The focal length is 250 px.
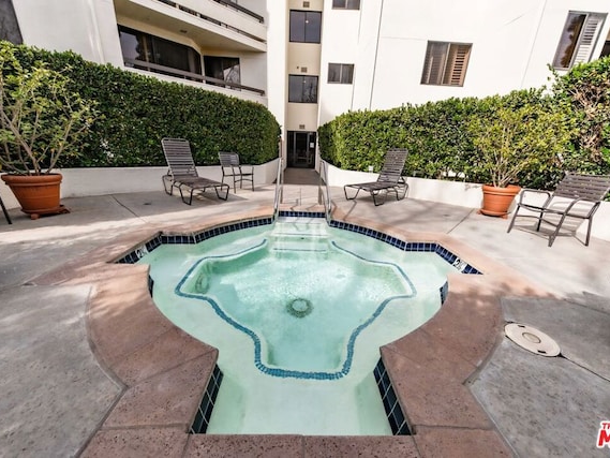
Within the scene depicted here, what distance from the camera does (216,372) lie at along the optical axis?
1560mm

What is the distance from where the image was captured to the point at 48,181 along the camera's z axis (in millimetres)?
3946

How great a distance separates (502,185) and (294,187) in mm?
5468

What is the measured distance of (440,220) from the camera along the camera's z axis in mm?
4862

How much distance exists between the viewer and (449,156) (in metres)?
6.26

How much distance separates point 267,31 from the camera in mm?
11958

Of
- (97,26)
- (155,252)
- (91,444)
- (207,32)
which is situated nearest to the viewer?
(91,444)

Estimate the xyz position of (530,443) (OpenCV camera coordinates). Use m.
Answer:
(0.99, 0.94, 1.11)

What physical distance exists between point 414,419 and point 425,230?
3.53 m

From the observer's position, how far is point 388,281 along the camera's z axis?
10.9 ft

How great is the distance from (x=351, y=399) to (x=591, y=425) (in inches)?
45.7

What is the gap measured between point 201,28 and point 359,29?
691 cm

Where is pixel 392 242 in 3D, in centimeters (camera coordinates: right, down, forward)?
(138, 21, 398)

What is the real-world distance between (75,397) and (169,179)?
5546 mm

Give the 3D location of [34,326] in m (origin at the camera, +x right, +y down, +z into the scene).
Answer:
(-1.79, 0.65, 1.69)

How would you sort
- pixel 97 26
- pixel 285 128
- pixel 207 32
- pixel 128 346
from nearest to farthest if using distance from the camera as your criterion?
1. pixel 128 346
2. pixel 97 26
3. pixel 207 32
4. pixel 285 128

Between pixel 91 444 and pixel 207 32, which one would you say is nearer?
pixel 91 444

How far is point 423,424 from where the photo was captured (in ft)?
3.77

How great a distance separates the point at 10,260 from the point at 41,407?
2318 millimetres

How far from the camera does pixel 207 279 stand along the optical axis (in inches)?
126

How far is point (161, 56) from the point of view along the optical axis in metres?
10.0

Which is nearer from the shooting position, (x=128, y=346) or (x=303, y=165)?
(x=128, y=346)
